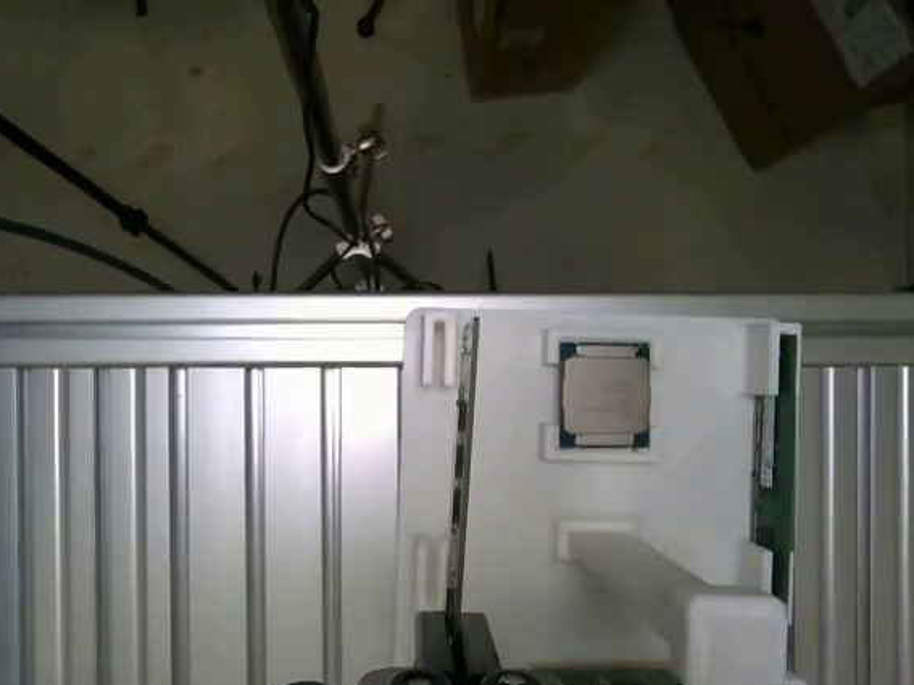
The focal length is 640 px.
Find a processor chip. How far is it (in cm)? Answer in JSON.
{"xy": [603, 395], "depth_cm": 30.7}
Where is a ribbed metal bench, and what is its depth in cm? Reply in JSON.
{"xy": [132, 518], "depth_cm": 32.4}
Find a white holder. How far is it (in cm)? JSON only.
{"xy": [534, 534], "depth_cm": 31.7}
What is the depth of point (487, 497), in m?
0.317
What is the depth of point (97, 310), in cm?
32.3
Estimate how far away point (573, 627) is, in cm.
31.7
